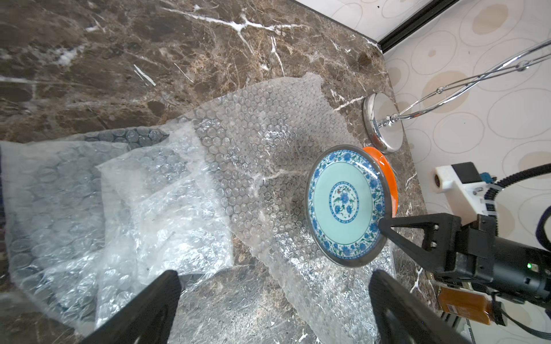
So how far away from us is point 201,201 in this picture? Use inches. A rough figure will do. About 8 in from the camera.
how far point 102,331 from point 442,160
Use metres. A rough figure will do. Around 0.75 m.
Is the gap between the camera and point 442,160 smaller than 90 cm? yes
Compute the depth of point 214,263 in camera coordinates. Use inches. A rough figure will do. The camera is 7 in from point 214,263.
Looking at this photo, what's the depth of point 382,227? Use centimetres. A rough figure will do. Point 382,227 sits about 27 cm away.
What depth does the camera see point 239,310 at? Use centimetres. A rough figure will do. Somewhere near 22 cm.
